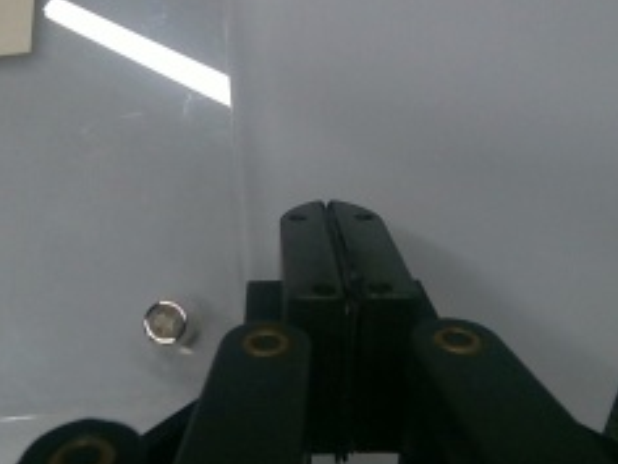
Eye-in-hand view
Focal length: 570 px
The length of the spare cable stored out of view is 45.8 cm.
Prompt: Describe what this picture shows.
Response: A black robot gripper with its fingers closed is over a pale grey surface, with a small round shiny metallic object to its left and a bright streak of reflected light at the upper left.

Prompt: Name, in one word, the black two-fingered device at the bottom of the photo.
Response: Gripper

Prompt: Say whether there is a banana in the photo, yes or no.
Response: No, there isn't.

Prompt: How far do you reckon the point at (x=527, y=137) is from the spot at (x=166, y=321)? Reply in plain English.
Response: The distance is about 9.1 cm.

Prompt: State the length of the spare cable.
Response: 45.8 cm

